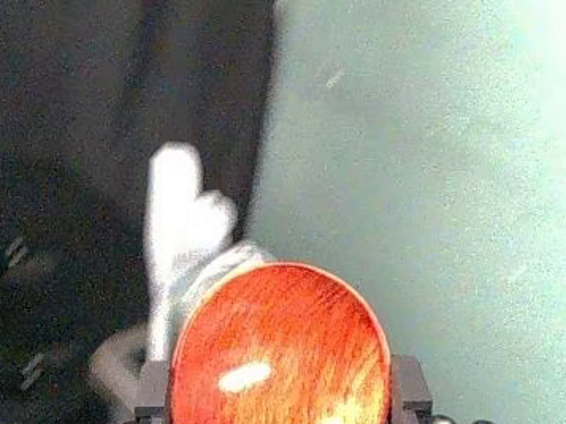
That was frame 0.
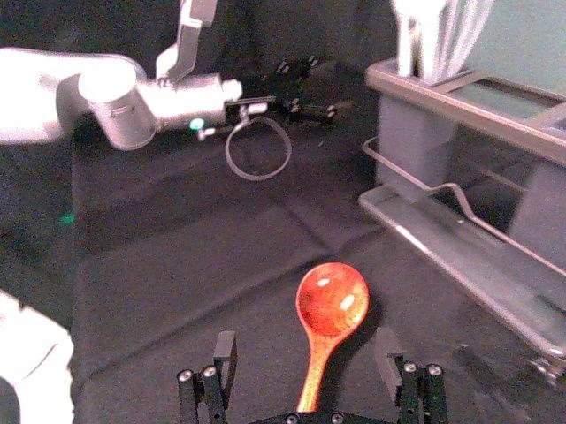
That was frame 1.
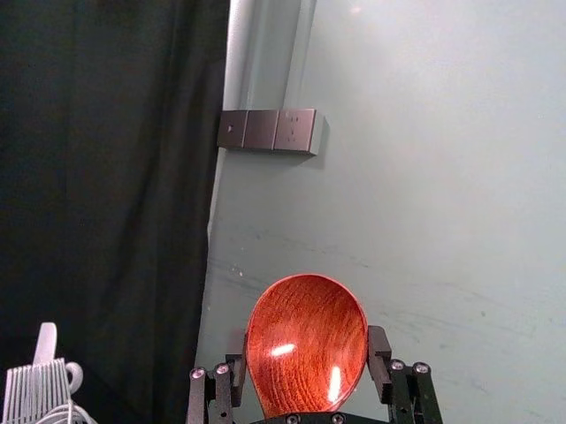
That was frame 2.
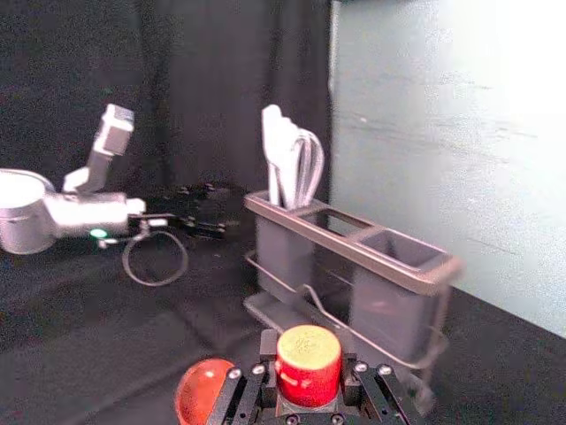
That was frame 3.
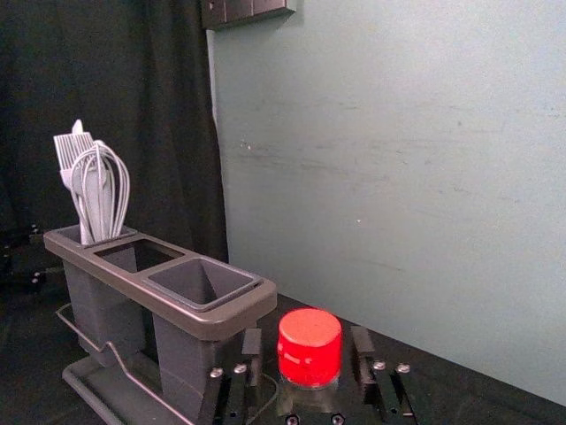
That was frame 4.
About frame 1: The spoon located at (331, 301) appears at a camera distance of 0.31 m.
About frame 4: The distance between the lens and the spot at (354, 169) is 0.73 m.
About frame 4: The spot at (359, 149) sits 0.72 m from the camera.
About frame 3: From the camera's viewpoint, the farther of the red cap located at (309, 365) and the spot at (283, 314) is the spot at (283, 314).
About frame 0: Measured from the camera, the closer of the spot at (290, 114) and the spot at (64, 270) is the spot at (64, 270).
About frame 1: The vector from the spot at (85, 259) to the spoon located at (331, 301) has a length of 0.30 m.
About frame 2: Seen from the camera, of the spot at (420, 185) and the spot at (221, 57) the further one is the spot at (221, 57).
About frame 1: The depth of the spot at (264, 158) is 0.54 m.
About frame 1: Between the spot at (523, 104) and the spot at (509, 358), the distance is 0.19 m.
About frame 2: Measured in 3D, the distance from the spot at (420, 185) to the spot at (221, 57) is 0.54 m.
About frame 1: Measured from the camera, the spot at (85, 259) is 0.41 m away.
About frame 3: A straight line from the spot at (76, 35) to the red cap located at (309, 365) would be 0.83 m long.
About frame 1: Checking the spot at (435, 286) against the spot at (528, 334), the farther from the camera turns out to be the spot at (435, 286).
